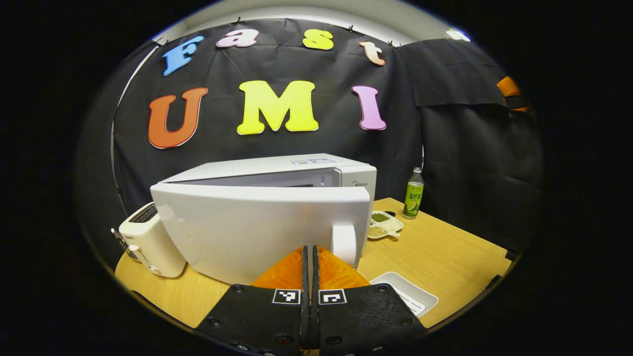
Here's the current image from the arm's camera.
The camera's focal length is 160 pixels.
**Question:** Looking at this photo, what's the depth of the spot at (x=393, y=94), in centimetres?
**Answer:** 70cm

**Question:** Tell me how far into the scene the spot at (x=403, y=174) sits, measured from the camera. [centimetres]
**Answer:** 78cm

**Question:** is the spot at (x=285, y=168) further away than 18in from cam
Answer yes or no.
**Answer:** no

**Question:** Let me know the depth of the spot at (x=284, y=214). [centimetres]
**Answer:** 14cm

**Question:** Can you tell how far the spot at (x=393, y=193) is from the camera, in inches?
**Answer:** 32in

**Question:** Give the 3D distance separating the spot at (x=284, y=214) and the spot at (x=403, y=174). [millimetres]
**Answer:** 836mm

